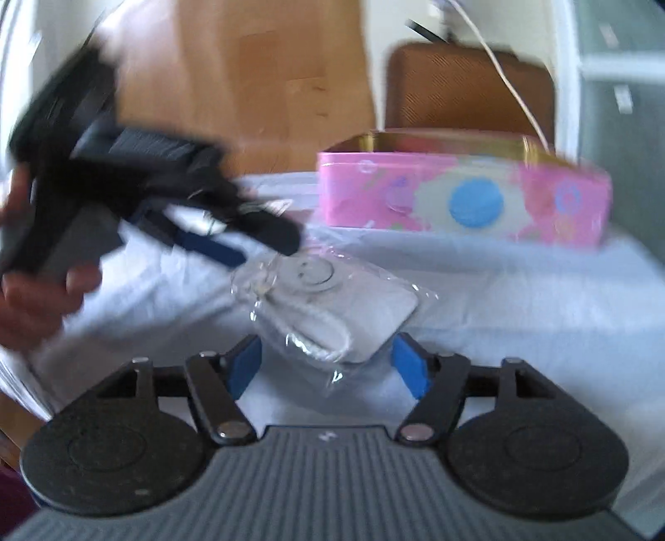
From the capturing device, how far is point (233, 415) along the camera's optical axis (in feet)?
0.20

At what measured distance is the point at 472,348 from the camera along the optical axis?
0.15 metres

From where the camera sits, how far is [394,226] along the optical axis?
0.843ft

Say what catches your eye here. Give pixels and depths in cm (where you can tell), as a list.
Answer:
- pink tin (416, 200): 24.0 cm
- white cable (507, 83)

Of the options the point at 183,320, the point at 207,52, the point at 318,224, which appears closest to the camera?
the point at 183,320

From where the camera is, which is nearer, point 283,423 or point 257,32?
point 283,423

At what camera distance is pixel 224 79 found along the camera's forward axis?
1.745 feet

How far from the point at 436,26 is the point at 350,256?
513mm

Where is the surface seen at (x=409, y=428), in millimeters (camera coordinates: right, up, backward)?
(17, -34, -57)

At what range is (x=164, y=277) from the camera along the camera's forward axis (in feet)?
0.76

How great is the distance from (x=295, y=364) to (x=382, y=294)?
68 millimetres

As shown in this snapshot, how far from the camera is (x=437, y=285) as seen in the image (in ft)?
0.66

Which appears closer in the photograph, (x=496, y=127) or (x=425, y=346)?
(x=425, y=346)

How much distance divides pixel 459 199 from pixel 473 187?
0.01 m

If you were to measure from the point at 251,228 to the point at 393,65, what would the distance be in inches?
20.56

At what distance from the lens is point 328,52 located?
484 mm

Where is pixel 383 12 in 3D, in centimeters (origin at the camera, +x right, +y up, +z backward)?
(10.8, 47.6, -42.5)

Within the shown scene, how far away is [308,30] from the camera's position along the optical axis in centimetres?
46.2
